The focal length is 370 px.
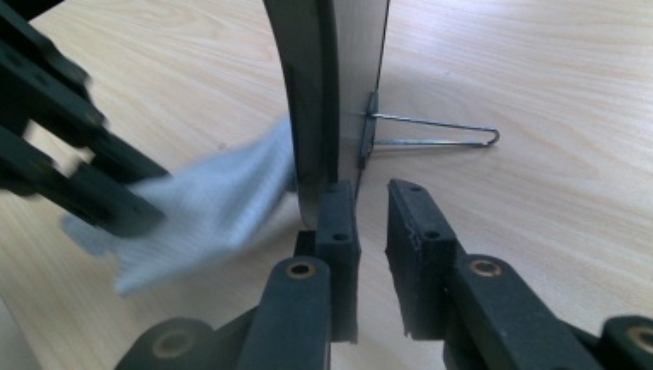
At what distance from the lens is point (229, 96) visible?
287 mm

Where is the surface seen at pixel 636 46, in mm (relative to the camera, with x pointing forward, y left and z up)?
(229, -197, 88)

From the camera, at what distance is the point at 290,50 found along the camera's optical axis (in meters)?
0.071

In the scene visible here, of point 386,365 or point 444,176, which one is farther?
point 444,176

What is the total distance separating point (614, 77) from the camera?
21.8 cm

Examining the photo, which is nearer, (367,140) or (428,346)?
(428,346)

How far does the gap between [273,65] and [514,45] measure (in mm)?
178

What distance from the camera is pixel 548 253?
16.6cm

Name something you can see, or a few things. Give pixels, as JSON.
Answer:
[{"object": "wire stand", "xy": [433, 133]}]

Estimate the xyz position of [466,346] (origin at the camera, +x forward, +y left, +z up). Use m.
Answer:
(0.068, -0.026, -0.030)

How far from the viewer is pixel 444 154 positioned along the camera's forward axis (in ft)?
0.695

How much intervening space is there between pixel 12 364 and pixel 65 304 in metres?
0.033

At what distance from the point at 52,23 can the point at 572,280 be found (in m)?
0.571

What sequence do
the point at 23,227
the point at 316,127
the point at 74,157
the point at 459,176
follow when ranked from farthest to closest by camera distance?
1. the point at 74,157
2. the point at 23,227
3. the point at 459,176
4. the point at 316,127

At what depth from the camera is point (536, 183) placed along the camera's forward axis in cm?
18.8

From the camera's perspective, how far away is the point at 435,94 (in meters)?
0.241

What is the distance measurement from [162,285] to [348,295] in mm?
158

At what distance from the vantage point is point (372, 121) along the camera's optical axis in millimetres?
217
